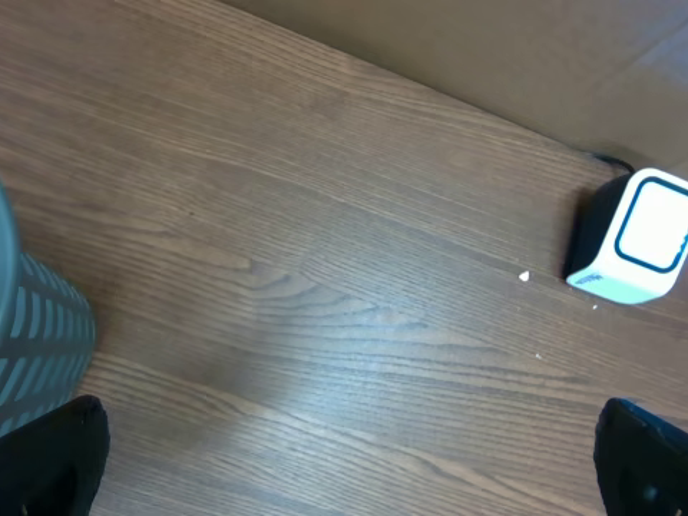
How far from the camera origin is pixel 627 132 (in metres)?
0.496

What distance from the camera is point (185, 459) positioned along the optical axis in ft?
1.328

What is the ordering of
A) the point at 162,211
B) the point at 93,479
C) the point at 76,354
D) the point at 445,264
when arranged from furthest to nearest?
the point at 445,264 → the point at 162,211 → the point at 76,354 → the point at 93,479

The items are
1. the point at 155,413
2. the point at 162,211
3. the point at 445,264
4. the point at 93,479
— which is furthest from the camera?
the point at 445,264

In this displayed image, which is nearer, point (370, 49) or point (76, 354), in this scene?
point (76, 354)

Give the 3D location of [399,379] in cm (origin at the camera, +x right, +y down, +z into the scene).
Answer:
(5.4, 11.8, 45.4)

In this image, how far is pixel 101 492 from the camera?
0.387 m

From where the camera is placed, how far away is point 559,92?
1.555 ft

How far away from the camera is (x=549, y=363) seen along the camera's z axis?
0.488 metres

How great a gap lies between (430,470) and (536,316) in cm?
19.5

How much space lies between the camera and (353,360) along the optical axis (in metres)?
0.449

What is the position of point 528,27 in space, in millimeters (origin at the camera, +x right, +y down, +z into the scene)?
(165, -207, 414)

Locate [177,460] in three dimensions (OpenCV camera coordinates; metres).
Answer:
(-0.145, 0.176, 0.403)

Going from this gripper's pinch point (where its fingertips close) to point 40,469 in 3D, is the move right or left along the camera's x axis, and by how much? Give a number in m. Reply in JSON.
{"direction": "left", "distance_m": 0.051}

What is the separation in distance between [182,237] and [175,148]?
0.090 m

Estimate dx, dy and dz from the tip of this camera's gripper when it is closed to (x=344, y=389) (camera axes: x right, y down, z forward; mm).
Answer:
(1, 91, 347)

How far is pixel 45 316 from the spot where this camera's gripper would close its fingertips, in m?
0.219

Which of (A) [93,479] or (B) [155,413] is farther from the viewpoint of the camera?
(B) [155,413]

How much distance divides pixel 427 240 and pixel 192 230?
9.28 inches

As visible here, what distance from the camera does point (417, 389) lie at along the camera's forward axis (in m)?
0.456

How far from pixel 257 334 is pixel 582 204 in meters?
0.393

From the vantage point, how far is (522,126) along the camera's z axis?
0.539 m

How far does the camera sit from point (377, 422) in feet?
1.452

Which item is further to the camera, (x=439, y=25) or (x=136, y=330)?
(x=439, y=25)

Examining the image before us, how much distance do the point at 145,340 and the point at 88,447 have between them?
0.352m

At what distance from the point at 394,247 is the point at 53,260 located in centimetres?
31.8

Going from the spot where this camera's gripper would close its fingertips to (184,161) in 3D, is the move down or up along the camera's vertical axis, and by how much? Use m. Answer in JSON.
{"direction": "up", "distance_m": 0.128}
